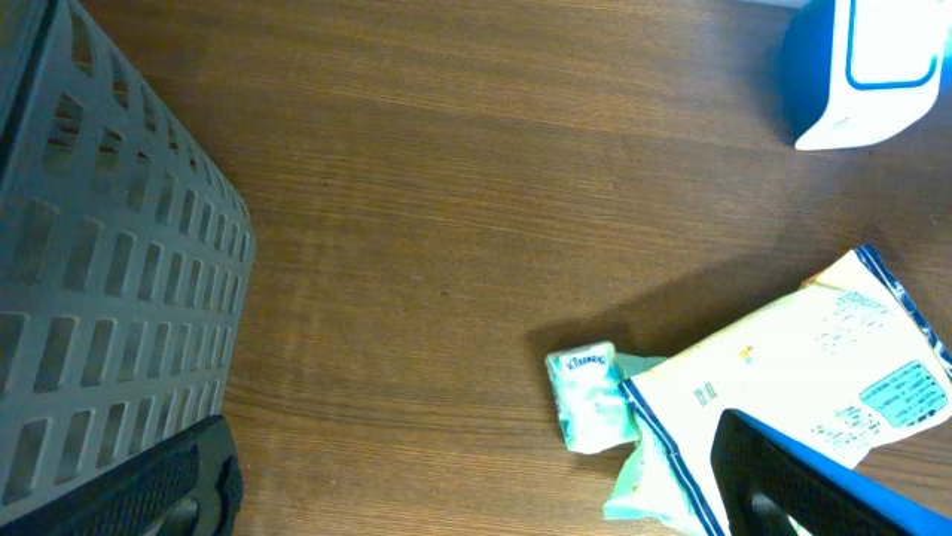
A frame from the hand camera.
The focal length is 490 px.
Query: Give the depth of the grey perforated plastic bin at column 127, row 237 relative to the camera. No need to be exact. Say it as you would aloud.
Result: two hundred eight millimetres
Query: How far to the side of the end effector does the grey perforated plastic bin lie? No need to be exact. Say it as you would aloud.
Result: left by one hundred fifty-two millimetres
